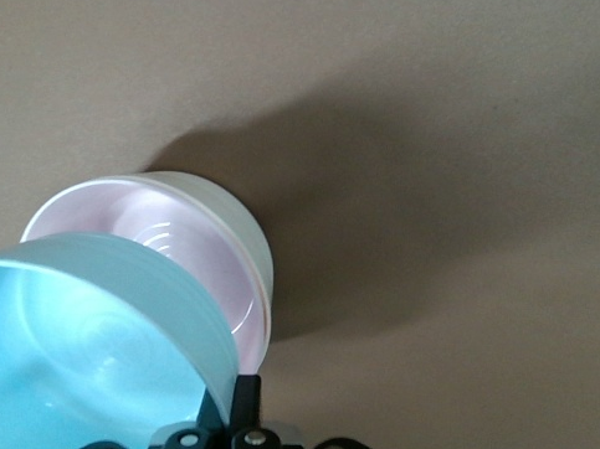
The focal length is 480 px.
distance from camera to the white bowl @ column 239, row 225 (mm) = 210
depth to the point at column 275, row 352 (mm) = 261
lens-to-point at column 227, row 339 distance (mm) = 150
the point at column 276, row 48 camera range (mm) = 200
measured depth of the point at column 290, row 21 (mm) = 195
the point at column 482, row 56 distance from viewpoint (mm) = 186
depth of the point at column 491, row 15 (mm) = 180
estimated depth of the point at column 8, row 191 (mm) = 259
